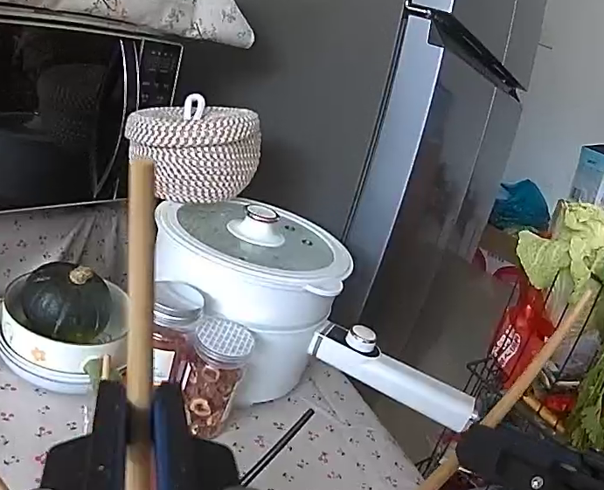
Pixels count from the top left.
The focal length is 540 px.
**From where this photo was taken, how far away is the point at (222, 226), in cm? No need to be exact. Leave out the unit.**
61

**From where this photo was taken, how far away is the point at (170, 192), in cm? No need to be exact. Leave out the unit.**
62

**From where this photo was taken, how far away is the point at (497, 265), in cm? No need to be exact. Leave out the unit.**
276

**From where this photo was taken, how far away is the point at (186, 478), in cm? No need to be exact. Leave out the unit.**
8

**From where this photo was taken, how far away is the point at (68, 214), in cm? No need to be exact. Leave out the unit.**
73

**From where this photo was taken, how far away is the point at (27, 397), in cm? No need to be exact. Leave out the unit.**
48

